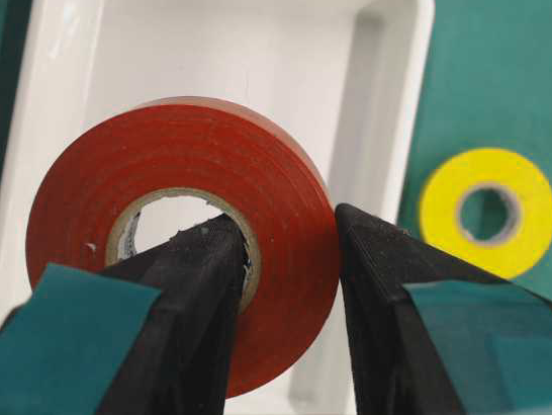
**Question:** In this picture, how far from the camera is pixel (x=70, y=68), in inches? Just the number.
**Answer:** 15.4

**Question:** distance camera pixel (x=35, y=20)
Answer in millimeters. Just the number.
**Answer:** 362

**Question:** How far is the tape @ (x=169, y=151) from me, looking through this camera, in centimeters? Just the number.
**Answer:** 14.1

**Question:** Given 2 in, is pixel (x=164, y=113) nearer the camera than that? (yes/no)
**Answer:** No.

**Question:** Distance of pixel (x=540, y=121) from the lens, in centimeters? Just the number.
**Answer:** 38.4

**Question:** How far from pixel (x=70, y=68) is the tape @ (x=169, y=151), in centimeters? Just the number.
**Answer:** 28.1

